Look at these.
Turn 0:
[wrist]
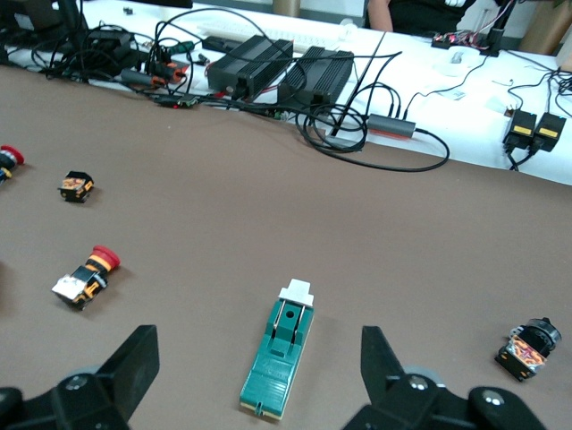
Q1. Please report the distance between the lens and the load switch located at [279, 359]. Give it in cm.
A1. From the viewpoint of this photo, the load switch located at [279, 359] is 35.4 cm away.

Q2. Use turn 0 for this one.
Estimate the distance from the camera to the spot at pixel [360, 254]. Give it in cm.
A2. Judging by eye, the spot at pixel [360, 254] is 49.1 cm from the camera.

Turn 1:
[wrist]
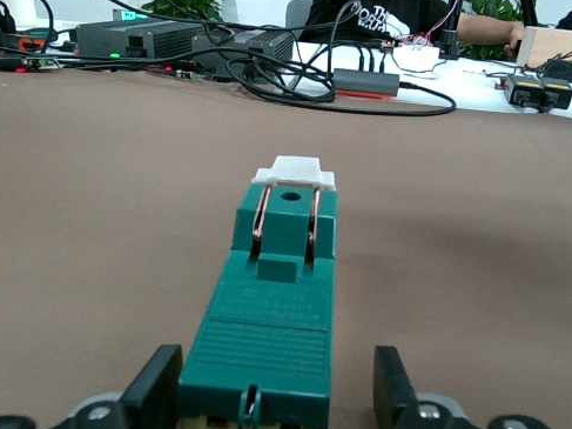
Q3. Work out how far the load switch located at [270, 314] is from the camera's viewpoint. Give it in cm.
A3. Relative to the camera, the load switch located at [270, 314] sits at a depth of 15.3 cm.

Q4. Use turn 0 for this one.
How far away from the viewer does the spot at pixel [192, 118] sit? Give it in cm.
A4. The distance from the camera to the spot at pixel [192, 118] is 72.8 cm.

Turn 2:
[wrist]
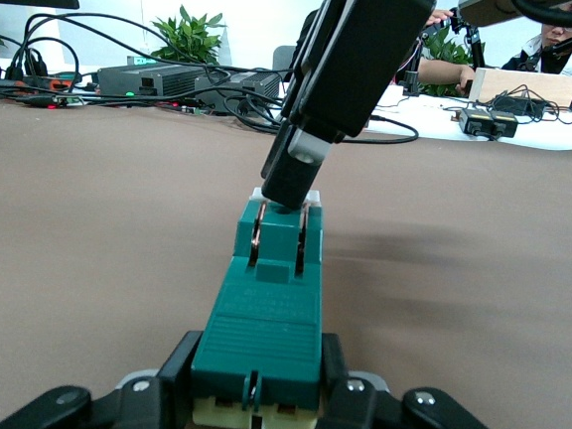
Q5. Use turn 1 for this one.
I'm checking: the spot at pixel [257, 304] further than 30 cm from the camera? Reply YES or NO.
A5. NO

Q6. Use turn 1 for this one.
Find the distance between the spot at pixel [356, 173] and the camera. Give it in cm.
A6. The camera's distance to the spot at pixel [356, 173] comes out to 36.0 cm.

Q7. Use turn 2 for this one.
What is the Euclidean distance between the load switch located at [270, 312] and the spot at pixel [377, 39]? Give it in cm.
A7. The vector from the load switch located at [270, 312] to the spot at pixel [377, 39] has a length of 11.5 cm.

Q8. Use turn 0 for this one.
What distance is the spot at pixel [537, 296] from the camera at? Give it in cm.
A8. Seen from the camera, the spot at pixel [537, 296] lies at a depth of 45.1 cm.

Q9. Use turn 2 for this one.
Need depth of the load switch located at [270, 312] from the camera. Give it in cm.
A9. Seen from the camera, the load switch located at [270, 312] lies at a depth of 15.0 cm.

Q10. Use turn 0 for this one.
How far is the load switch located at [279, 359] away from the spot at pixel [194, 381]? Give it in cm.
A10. The distance from the load switch located at [279, 359] to the spot at pixel [194, 381] is 9.6 cm.

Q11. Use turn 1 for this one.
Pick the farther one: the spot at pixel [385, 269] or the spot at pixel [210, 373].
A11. Seen from the camera, of the spot at pixel [385, 269] and the spot at pixel [210, 373] the further one is the spot at pixel [385, 269].

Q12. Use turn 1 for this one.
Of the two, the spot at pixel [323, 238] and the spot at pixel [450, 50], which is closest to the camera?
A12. In the comparison between the spot at pixel [323, 238] and the spot at pixel [450, 50], the closer to the camera is the spot at pixel [323, 238].

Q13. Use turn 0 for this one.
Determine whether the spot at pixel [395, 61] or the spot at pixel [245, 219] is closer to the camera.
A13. In the depth comparison of the spot at pixel [395, 61] and the spot at pixel [245, 219], the closer one is the spot at pixel [245, 219].

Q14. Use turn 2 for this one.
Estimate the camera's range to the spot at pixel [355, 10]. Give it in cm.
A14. The camera is separated from the spot at pixel [355, 10] by 14.9 cm.

